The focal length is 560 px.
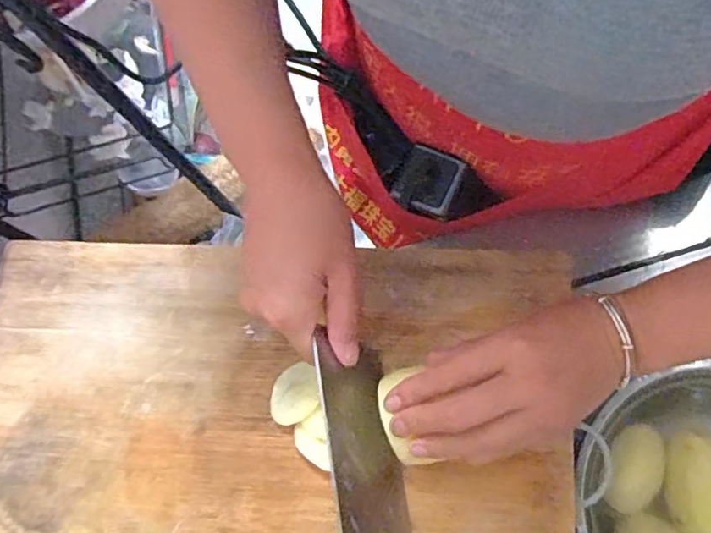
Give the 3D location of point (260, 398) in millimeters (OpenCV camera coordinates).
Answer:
(-66, 98, 426)

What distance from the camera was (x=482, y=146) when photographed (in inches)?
15.70

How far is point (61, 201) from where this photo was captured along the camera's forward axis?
69.6cm

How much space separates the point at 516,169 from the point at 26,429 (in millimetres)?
410

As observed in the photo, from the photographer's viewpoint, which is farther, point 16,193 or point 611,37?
point 16,193

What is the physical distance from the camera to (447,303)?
16.24 inches

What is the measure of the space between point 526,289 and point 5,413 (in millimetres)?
402

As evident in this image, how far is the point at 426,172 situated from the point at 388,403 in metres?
0.188

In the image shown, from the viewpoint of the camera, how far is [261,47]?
13.48 inches

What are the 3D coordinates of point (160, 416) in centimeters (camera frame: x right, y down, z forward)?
(-13.8, 11.2, 44.1)

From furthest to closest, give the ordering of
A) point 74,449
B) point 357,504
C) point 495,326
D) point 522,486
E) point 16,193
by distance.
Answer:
point 16,193, point 74,449, point 495,326, point 522,486, point 357,504

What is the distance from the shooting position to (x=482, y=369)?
1.026 ft

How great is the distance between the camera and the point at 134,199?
0.791 metres

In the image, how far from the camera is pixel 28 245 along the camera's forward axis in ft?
1.702

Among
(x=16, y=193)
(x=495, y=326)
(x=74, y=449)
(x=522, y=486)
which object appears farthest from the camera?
(x=16, y=193)

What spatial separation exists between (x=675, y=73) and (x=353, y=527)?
27.2 cm

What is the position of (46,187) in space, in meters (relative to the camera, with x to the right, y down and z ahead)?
(-0.320, -0.081, 0.682)

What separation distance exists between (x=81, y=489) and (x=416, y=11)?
40.4 cm

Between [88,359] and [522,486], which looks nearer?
[522,486]

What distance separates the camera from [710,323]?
28.5 centimetres

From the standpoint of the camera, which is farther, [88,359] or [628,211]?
[88,359]

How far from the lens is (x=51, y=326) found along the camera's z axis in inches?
19.29

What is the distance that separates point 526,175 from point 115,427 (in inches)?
14.02
